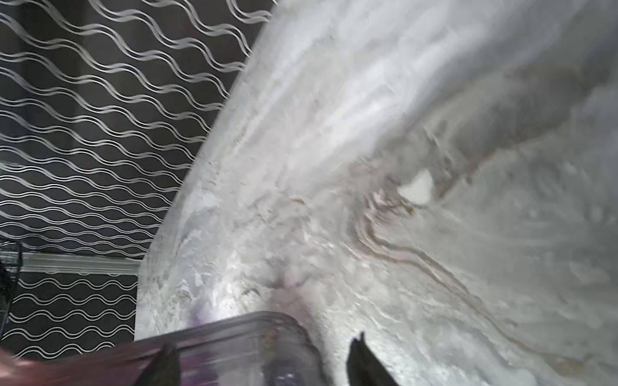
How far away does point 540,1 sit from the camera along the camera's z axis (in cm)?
15.3

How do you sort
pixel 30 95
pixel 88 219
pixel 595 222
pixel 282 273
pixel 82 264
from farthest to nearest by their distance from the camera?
1. pixel 82 264
2. pixel 88 219
3. pixel 30 95
4. pixel 282 273
5. pixel 595 222

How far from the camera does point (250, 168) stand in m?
0.352

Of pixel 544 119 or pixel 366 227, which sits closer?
pixel 544 119

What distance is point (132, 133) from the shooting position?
1.656ft

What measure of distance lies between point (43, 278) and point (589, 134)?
3.365 ft

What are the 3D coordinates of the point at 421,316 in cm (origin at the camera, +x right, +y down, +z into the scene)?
(5.9, 6.3, 16.9)

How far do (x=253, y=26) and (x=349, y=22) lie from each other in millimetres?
226

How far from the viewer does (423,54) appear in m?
0.195

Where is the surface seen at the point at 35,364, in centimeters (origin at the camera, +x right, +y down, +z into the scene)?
(-12.6, 7.4, 11.6)

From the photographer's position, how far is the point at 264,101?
350 mm

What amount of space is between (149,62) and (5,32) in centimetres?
18.3

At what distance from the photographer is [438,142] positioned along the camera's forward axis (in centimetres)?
17.8

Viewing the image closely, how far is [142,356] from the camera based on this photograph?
0.444ft

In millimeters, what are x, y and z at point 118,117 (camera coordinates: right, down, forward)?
(-340, -127, 471)

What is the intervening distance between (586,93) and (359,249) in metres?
0.128

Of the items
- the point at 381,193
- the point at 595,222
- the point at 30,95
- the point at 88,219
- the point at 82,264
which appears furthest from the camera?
the point at 82,264

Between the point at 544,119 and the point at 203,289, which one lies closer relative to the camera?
the point at 544,119

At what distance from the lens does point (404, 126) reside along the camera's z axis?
0.646 feet

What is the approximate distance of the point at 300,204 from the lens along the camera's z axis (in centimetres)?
26.4

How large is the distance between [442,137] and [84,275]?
96.4cm

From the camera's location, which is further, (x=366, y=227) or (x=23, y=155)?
(x=23, y=155)

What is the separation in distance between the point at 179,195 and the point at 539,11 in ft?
1.904
